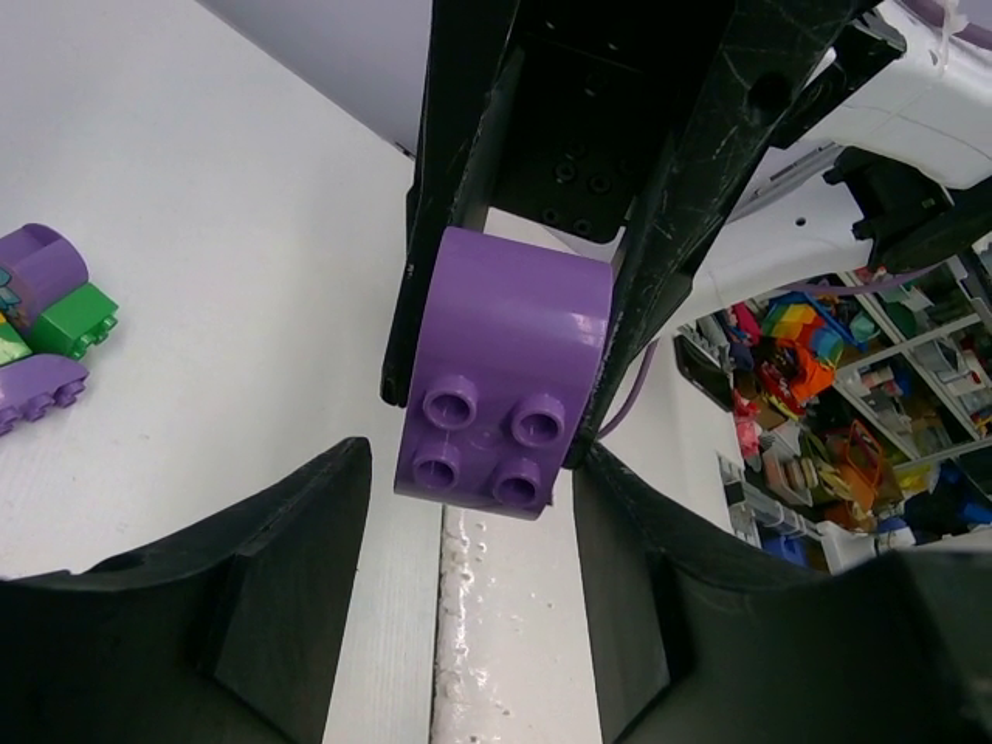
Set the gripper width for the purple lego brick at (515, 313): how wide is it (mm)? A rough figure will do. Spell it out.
Thirty-one millimetres

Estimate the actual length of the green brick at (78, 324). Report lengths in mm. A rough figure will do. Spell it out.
Forty-one millimetres

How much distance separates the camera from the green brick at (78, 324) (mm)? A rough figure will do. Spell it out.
Two hundred ninety-seven millimetres

